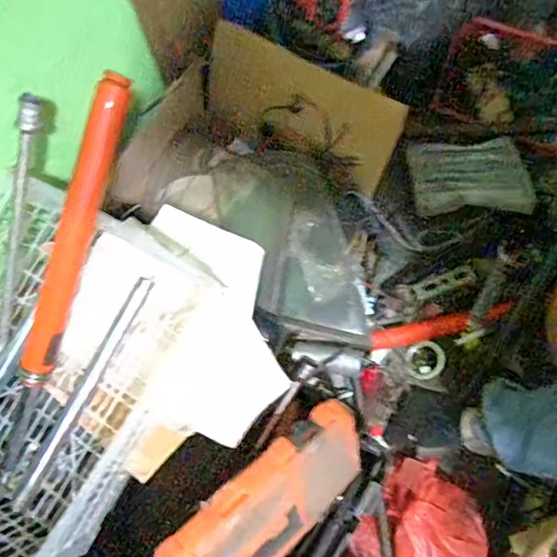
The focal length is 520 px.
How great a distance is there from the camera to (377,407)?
96.2cm

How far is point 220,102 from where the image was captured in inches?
35.35

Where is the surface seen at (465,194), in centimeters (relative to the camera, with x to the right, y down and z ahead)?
(35.2, -15.9, 98.3)

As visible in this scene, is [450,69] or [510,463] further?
[450,69]

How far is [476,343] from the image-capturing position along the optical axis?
0.976 meters

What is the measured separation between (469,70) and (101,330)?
35.70 inches

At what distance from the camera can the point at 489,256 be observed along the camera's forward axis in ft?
3.217

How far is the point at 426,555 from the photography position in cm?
81.7

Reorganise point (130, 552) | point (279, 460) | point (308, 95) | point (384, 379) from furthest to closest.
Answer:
point (384, 379) > point (308, 95) > point (130, 552) > point (279, 460)

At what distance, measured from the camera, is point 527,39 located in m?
1.075

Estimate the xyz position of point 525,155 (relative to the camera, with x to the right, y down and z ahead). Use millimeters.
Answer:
(469, -234, 993)

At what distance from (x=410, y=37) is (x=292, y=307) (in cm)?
58.2

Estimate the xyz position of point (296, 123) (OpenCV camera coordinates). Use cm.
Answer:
(3.1, -26.6, 90.0)

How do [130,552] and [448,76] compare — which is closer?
[130,552]

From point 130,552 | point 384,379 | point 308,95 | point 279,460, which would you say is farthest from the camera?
point 384,379

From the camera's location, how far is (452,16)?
1025 millimetres

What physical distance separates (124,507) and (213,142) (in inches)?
23.90

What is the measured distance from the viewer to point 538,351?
0.952 metres

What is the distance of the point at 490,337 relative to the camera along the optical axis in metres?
0.972

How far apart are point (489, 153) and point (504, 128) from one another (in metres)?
0.092

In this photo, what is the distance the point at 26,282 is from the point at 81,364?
14.4 centimetres

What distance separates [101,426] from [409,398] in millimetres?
548

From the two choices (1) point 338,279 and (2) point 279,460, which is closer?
(2) point 279,460
